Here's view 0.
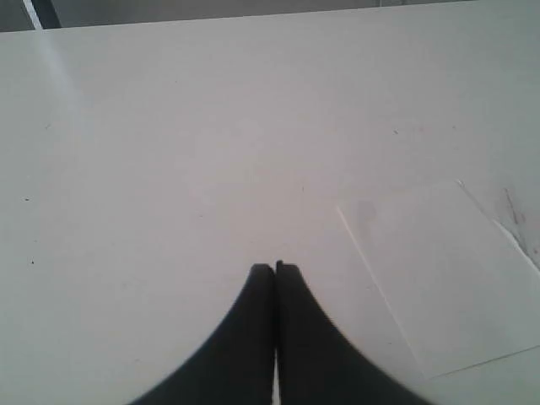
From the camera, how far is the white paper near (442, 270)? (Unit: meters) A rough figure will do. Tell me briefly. It's roughly 0.28 metres from the lens.
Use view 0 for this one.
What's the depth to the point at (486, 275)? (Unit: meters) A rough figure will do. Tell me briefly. That's 0.27 metres.
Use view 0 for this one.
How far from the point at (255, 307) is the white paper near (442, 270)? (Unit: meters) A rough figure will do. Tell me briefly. It's about 0.22 metres.
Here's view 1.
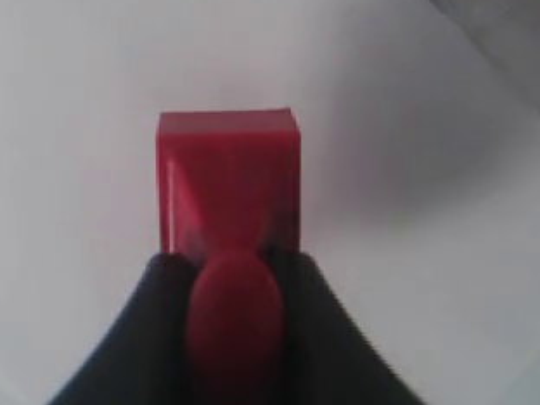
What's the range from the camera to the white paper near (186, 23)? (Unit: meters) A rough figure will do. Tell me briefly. The camera is 0.15 metres from the white paper near (186, 23).
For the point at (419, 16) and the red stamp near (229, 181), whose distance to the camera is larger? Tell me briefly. the point at (419, 16)
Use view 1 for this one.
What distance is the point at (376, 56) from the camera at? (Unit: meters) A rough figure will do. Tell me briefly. The depth is 0.15 metres.
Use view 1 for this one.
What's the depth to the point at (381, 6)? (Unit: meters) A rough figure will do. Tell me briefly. Roughly 0.15 metres from the viewpoint.
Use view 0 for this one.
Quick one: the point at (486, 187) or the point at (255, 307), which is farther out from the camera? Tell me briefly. The point at (486, 187) is farther.
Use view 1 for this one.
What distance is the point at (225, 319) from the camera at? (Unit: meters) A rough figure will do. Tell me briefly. 0.10 metres.
